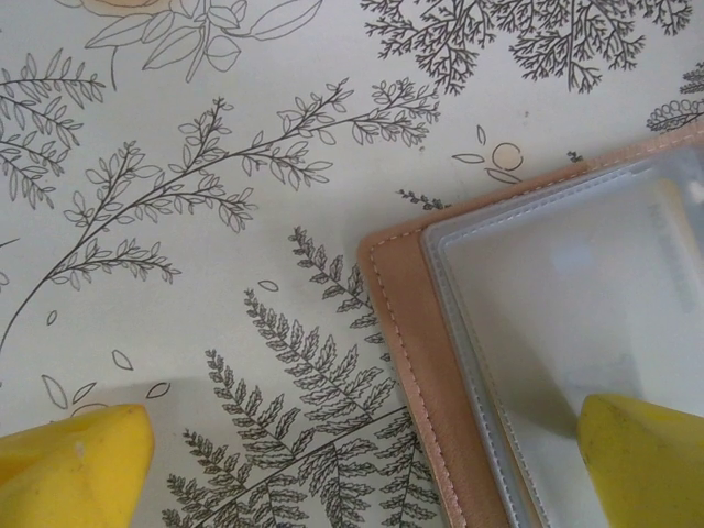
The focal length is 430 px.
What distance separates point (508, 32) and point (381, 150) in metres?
0.045

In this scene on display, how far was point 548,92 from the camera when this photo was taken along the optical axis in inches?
4.23

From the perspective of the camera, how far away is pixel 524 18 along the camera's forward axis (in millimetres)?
109

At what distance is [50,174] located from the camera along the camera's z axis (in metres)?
0.113

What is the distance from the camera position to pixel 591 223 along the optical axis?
105 mm

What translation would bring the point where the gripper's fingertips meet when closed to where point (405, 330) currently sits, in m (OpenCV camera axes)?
(0.010, -0.018, 0.012)

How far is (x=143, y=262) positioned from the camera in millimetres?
111

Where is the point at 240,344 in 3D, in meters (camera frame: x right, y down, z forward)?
(-0.029, 0.020, 0.108)

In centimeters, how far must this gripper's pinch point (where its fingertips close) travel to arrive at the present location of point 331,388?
1.5

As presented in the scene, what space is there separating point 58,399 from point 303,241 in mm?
76

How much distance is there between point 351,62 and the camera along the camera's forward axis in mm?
110

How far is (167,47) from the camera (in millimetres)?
113

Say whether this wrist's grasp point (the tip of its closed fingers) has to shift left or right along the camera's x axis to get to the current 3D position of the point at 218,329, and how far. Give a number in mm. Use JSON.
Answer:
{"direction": "left", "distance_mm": 37}

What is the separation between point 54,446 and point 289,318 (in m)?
0.053

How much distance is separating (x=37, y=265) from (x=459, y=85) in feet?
0.392

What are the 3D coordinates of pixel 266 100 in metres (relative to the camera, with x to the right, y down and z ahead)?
(-0.023, -0.043, 0.111)

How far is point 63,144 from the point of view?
11.3 centimetres

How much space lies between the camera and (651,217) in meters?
0.104

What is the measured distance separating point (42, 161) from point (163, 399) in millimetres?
71

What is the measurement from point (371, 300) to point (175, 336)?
51mm

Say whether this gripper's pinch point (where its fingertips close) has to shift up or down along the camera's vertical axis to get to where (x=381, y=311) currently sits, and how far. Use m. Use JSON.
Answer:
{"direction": "up", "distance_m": 0.023}

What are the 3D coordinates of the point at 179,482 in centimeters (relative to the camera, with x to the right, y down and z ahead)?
(-4.4, 5.5, 10.7)
